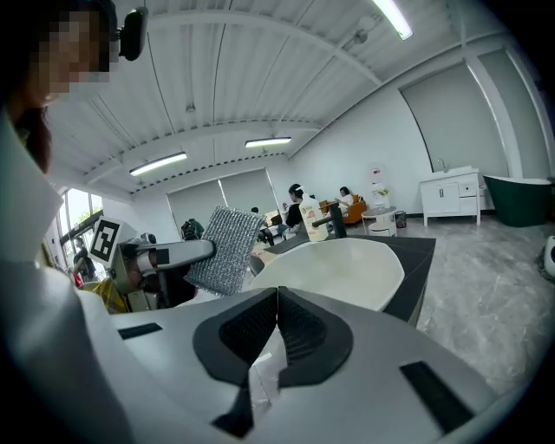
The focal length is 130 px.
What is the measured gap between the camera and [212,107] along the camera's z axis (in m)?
1.54

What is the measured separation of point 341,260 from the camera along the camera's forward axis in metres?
0.35

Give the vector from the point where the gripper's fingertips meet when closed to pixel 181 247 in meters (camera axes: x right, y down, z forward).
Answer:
(-0.117, -0.021, 0.037)

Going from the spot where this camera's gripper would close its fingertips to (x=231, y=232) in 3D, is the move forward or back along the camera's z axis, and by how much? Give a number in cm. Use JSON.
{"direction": "forward", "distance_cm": 7.6}

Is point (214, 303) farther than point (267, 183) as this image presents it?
No

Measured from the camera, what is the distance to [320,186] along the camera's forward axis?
153.30 inches

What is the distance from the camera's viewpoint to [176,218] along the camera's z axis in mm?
3437

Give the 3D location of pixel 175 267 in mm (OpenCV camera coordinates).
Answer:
(-130, 57, 135)

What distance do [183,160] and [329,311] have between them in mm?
3920

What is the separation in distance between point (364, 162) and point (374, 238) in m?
2.95

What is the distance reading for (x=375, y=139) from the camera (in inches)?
83.29

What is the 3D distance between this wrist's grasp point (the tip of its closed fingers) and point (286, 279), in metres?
0.27

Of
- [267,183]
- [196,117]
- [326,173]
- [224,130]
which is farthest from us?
[267,183]

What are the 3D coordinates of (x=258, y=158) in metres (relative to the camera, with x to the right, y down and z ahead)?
(-0.696, -2.240, 4.258)

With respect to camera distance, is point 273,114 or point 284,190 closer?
point 273,114

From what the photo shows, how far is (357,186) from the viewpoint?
9.485ft

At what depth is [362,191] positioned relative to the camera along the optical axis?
2827 mm

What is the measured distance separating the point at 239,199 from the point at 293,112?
292.9 cm

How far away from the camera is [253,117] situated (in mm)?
2188

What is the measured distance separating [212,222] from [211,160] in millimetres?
4053

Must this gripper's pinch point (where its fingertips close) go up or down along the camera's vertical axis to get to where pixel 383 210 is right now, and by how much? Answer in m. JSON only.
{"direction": "up", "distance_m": 0.260}

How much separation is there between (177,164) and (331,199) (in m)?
4.33

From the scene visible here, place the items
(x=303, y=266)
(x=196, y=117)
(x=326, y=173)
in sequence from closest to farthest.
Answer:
(x=303, y=266), (x=196, y=117), (x=326, y=173)

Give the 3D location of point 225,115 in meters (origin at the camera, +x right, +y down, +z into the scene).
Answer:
(-0.948, -1.917, 1.870)

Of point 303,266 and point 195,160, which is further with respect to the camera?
point 195,160

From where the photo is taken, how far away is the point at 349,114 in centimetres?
231.6

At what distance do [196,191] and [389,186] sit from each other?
5.13 meters
